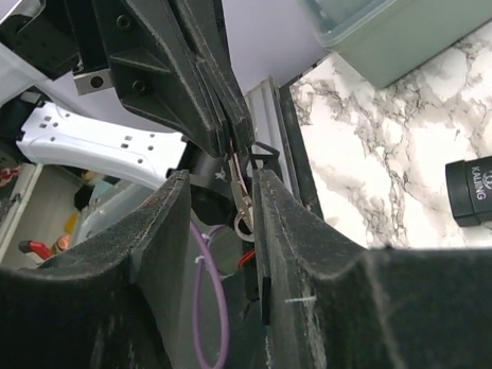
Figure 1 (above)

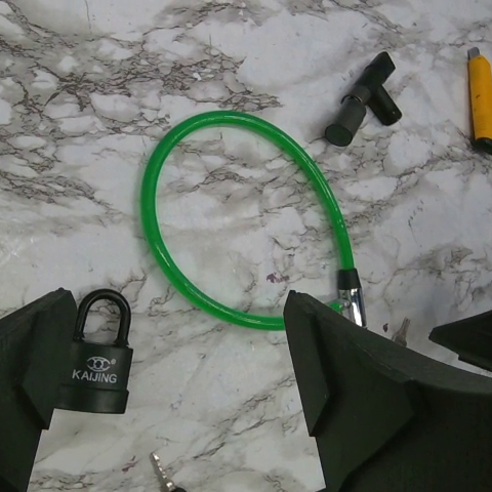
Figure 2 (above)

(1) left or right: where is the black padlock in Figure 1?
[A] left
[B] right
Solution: B
